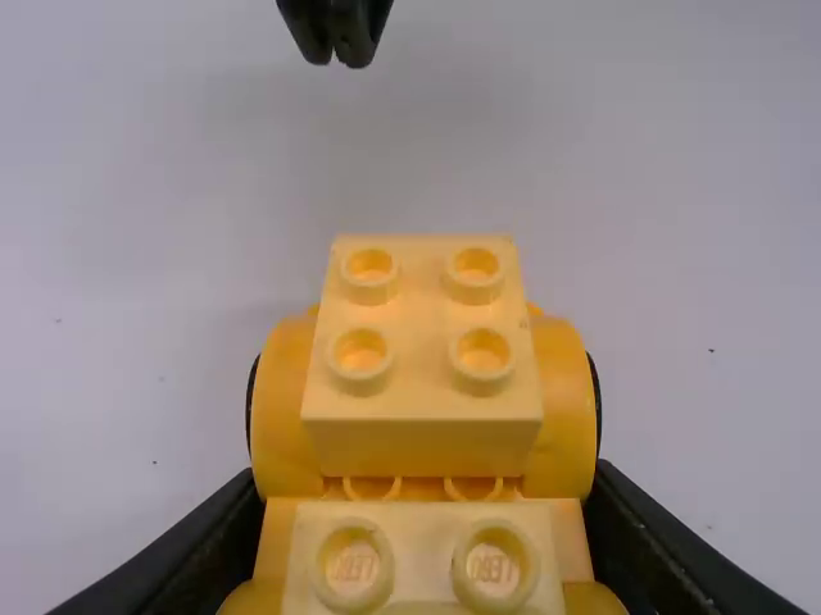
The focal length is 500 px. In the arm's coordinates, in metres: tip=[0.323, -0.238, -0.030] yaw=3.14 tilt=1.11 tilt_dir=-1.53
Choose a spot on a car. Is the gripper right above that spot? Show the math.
Car: pixel (423, 442)
Spot straight below the gripper: (424, 493)
Gap right in the image ~ 0.003 m
Gap up in the image ~ -0.003 m
Image right, in the arm's axes = (cos(yaw), sin(yaw)) = (cos(3.14), sin(3.14)) = (-1.000, 0.002)
Image up, in the arm's axes = (-sin(yaw), cos(yaw)) = (-0.002, -1.000)
Move = gap right * image right + gap up * image up = 0.003 * (-1.000, 0.002) + (-0.003) * (-0.002, -1.000) = (-0.003, 0.003) m
Target = tip + move = (0.323, -0.238) + (-0.003, 0.003) = (0.320, -0.235) m
Length of the move = sqrt((-0.003)**2 + 0.003**2) = 0.004 m
Lined up (within 0.02 m)? 0.004 < 0.02, so yes
